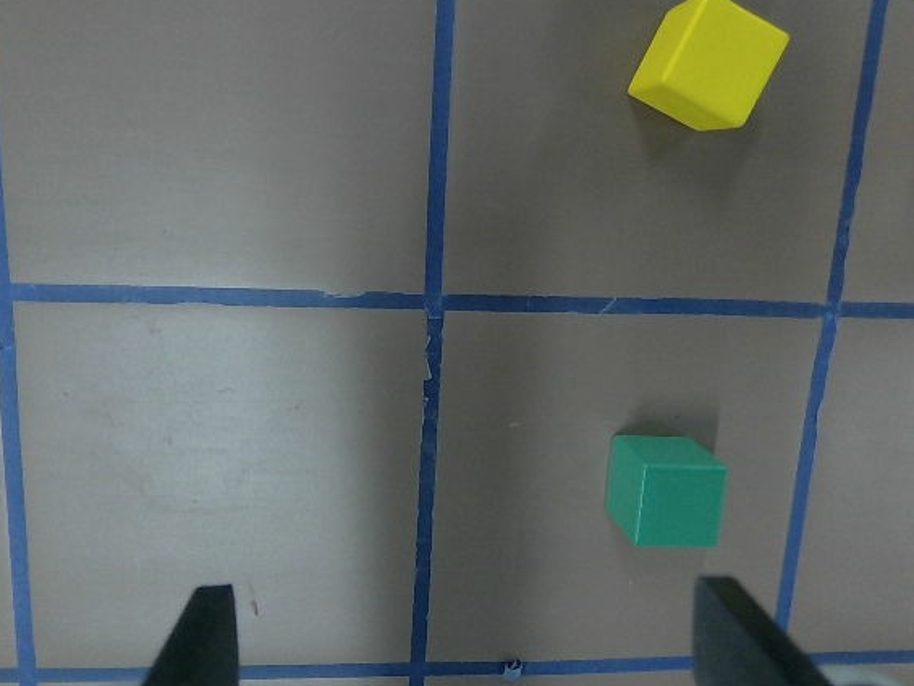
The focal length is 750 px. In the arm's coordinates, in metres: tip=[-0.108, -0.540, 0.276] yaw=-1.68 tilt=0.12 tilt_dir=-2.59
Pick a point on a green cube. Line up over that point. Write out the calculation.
Green cube: pixel (667, 486)
Spot straight below the gripper: (386, 331)
Gap right in the picture ≈ 0.152 m
Gap up in the picture ≈ -0.082 m
Picture right, in the arm's axes = (cos(yaw), sin(yaw)) = (cos(-1.68), sin(-1.68)) = (-0.109, -0.994)
Picture up, in the arm's axes = (-sin(yaw), cos(yaw)) = (0.994, -0.109)
Move = gap right * picture right + gap up * picture up = 0.152 * (-0.109, -0.994) + (-0.082) * (0.994, -0.109) = (-0.098, -0.142) m
New position = tip + move = (-0.108, -0.540) + (-0.098, -0.142) = (-0.206, -0.682) m
Distance to move = sqrt((-0.098)^2 + (-0.142)^2) = 0.173 m
Lined up before the move (within 0.02 m)? 0.173 >= 0.02, so no
